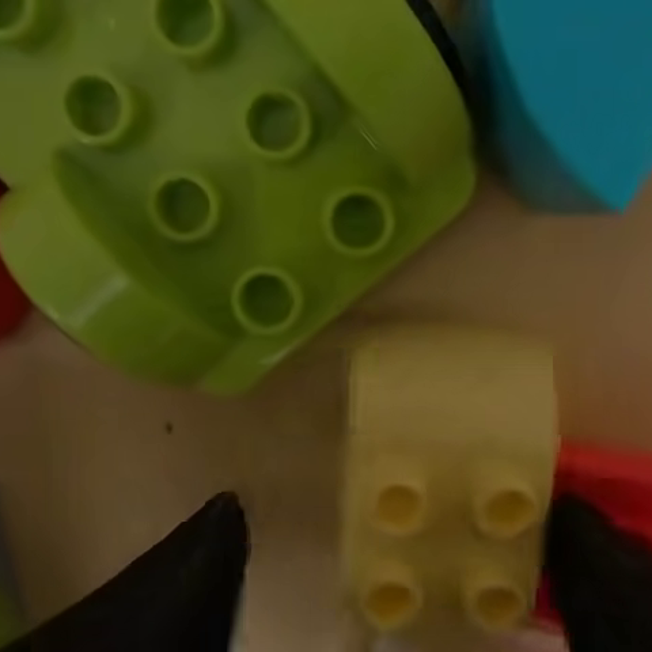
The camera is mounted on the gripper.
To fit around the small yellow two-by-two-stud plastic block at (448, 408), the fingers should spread 0.032 m.
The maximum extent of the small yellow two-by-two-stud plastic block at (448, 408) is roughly 0.050 m.
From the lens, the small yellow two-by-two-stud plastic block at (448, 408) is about 0.079 m away.
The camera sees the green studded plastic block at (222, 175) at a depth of 0.071 m.
